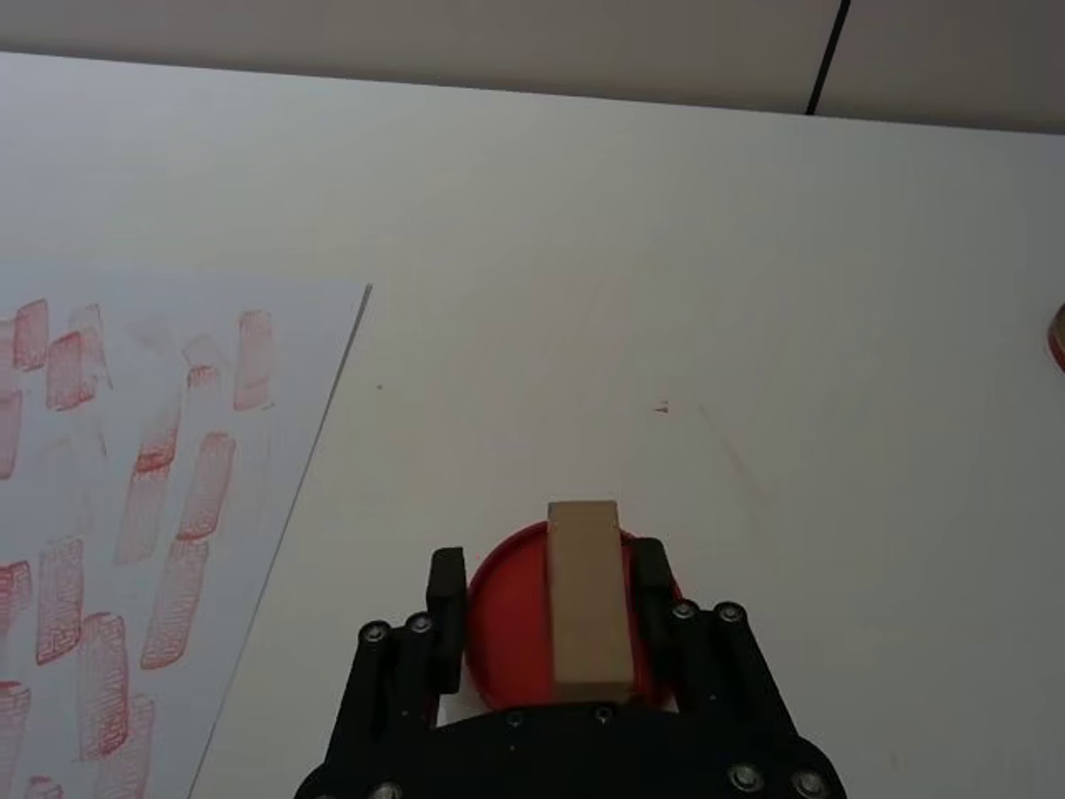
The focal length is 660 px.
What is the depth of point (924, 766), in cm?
16.8
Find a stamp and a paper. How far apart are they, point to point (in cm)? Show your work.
Stamp: at (586, 601), depth ≈ 15.3 cm
Paper: at (150, 501), depth ≈ 22.1 cm
Offset across the image ≈ 14.3 cm
Depth offset = 22.1 − 15.3 = 6.8 cm
Total distance = √(offset across the image² + depth offset²) = √(14.3² + 6.8²) = 15.8 cm
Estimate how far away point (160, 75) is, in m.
0.380
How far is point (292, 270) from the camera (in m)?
0.280
